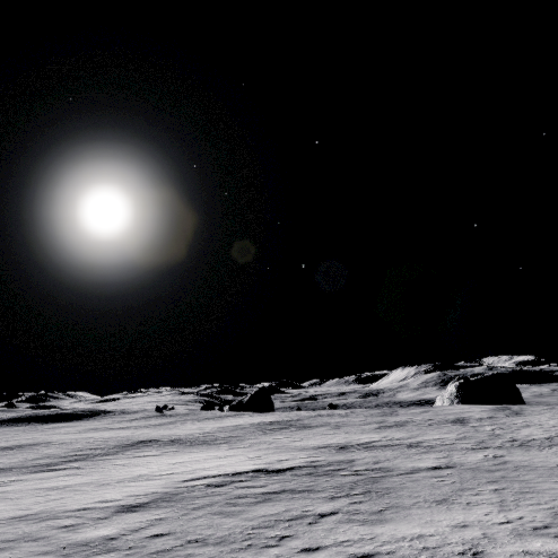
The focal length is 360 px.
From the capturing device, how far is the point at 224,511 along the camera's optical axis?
1149 centimetres

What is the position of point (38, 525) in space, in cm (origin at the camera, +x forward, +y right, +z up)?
(1119, -716, -739)

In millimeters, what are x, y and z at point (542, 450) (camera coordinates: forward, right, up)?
(19450, 13974, -9091)

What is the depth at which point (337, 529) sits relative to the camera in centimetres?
925

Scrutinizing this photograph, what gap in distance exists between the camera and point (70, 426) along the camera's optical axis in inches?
2504

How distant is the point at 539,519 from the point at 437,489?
3.87 metres

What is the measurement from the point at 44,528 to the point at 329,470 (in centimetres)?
1131

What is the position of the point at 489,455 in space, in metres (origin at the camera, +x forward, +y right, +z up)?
(18.74, 10.74, -9.03)

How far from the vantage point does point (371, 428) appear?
3702 centimetres

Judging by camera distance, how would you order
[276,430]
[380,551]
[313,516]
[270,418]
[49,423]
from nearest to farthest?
[380,551], [313,516], [276,430], [270,418], [49,423]

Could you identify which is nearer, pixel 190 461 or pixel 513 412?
pixel 190 461

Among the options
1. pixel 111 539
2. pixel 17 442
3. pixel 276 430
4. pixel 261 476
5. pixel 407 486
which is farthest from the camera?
pixel 17 442

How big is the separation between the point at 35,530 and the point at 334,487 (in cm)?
961

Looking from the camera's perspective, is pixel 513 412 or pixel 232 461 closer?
pixel 232 461

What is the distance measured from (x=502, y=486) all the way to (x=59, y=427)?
69.2m

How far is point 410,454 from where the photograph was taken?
20451 millimetres

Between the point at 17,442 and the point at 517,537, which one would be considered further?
the point at 17,442

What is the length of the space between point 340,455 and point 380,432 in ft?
45.6

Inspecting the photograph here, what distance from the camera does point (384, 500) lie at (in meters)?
11.6

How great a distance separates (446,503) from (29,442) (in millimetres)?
46683

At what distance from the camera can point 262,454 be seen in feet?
78.4

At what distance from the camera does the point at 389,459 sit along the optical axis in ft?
63.7

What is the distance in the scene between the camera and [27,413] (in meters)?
80.7
